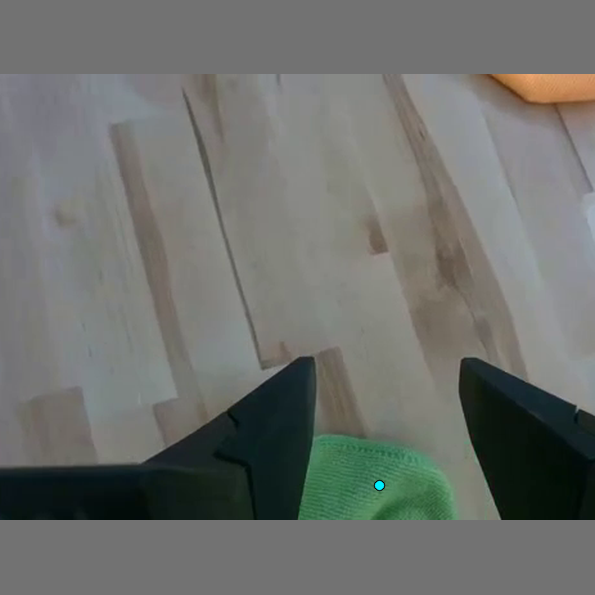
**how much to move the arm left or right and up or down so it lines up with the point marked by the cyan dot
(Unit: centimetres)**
left: 0.1 centimeters, then down: 9.9 centimeters

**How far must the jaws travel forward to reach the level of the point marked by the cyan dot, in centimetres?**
6.4 centimeters

